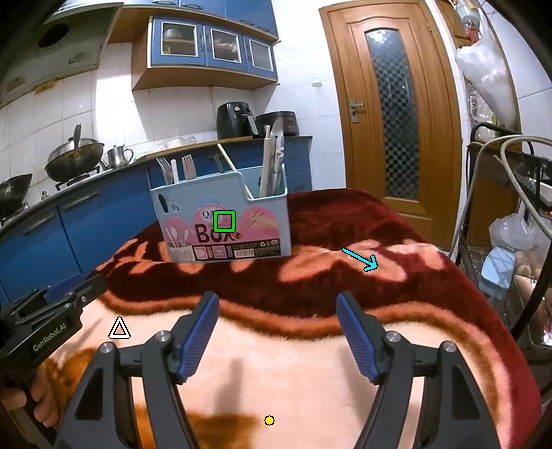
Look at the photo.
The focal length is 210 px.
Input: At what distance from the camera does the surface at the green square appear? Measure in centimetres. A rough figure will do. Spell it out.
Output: twenty-six centimetres
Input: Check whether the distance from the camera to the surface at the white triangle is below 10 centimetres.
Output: no
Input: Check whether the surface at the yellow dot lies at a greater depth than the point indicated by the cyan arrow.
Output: no
